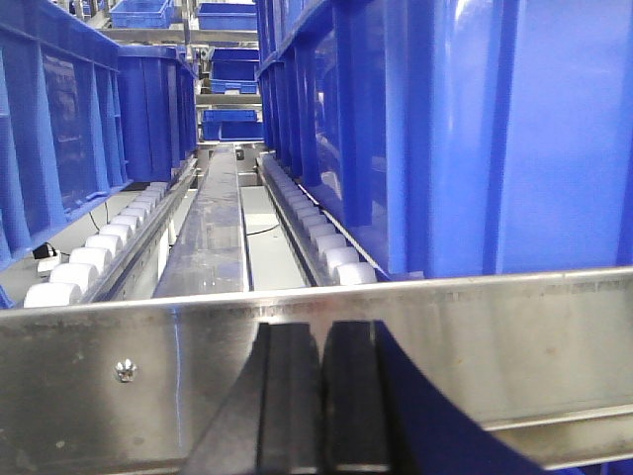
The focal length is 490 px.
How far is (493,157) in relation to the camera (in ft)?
0.722

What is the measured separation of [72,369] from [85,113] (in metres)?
0.317

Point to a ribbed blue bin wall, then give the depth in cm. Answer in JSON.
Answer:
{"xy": [495, 130], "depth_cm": 21.7}

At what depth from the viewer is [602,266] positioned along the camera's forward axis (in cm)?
23.4

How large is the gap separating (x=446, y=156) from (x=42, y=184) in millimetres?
268

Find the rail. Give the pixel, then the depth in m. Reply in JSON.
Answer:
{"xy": [149, 367], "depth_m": 0.197}

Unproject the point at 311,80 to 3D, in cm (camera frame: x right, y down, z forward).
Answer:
(-0.5, -12.9, 45.0)

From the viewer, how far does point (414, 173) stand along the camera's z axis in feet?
0.763

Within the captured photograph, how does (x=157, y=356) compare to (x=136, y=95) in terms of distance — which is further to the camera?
(x=136, y=95)

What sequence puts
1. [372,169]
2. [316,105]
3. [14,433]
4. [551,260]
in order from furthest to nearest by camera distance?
1. [316,105]
2. [372,169]
3. [551,260]
4. [14,433]

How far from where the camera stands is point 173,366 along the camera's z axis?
198 mm

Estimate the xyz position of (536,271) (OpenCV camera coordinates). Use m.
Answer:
(0.103, 0.024, 0.232)

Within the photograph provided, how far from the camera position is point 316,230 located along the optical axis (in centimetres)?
40.3

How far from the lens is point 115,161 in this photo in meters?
0.535

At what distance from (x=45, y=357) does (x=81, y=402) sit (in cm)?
2.2

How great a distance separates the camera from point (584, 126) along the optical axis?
0.223 m

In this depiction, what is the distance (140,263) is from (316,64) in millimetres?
245

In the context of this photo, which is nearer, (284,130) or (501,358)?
(501,358)

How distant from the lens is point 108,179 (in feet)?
1.675
